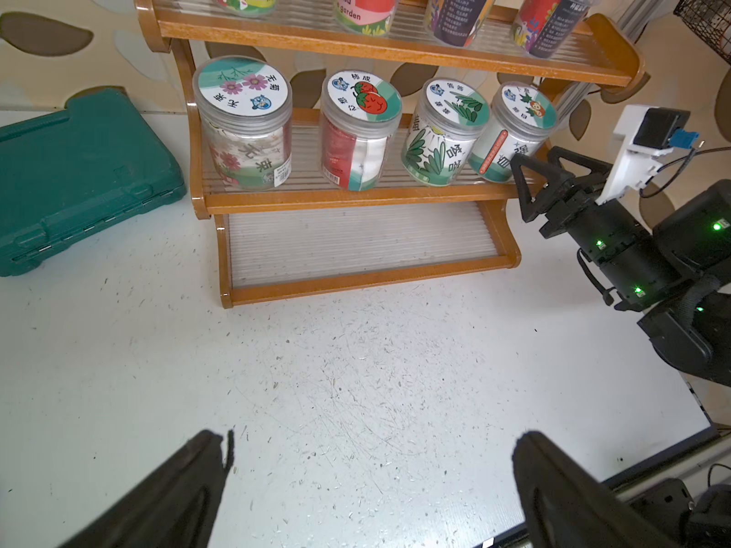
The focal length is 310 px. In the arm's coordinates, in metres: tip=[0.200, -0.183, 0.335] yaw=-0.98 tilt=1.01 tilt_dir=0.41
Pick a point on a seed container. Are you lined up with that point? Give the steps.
Seed container: at (513, 137)
Spot straight below the gripper: (301, 455)
Error right in the image ≈ 0.208 m
Error up in the image ≈ 0.318 m
Image right, in the arm's axes = (cos(yaw), sin(yaw)) = (cos(-0.98), sin(-0.98)) = (0.557, -0.830)
Image up, in the arm's axes = (-sin(yaw), cos(yaw)) = (0.830, 0.557)
Move = error right · image right + error up · image up = 0.208 · (0.557, -0.830) + 0.318 · (0.830, 0.557) = (0.380, 0.004) m
Goal = tip + move = (0.200, -0.183) + (0.380, 0.004) = (0.580, -0.179) m
Distance to move = √(0.380² + 0.004²) = 0.380 m
Lined up (within 0.02 m)? 0.380 ≥ 0.02, so no
